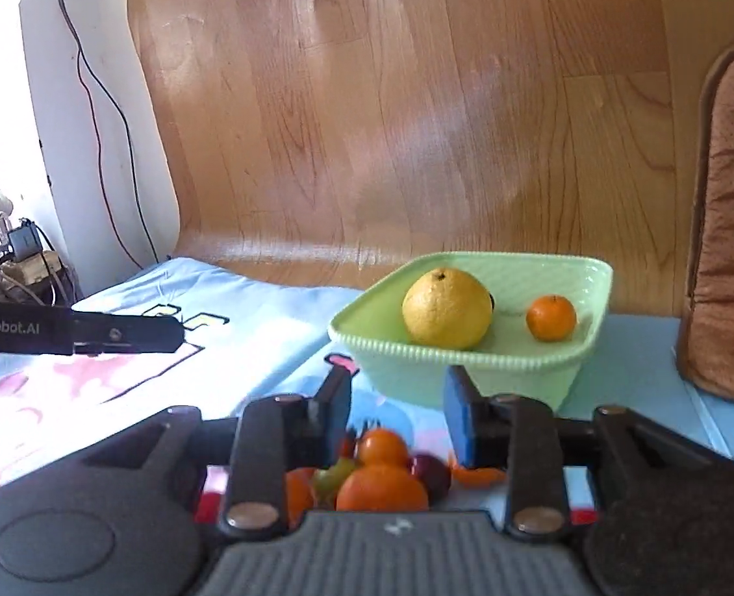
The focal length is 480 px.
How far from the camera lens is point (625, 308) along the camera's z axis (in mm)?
383

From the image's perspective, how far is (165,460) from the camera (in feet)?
0.24

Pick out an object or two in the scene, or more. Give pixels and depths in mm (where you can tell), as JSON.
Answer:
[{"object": "green dish", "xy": [472, 372]}, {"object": "big yellow fruit", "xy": [447, 309], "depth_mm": 332}, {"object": "small orange", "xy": [551, 319], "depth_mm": 337}]

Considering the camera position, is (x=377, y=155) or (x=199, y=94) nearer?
(x=377, y=155)

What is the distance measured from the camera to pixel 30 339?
0.22 meters

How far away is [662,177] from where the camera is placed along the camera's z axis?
1.118 feet

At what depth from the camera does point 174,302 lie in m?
0.56

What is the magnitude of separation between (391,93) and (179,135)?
373mm

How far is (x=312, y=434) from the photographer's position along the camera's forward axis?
100 millimetres

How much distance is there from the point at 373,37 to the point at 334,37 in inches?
1.87

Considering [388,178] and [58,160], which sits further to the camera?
[58,160]

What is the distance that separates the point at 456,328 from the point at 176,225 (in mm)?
574

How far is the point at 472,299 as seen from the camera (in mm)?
335

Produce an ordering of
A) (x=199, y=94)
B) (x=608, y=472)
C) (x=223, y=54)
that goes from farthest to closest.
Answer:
(x=199, y=94) > (x=223, y=54) > (x=608, y=472)

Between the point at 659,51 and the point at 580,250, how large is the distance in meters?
0.20

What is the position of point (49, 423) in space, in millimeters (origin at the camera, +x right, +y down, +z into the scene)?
(-275, 113, 344)

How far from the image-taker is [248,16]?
484 millimetres

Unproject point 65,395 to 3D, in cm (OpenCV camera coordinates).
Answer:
(-28.1, 9.5, 38.2)
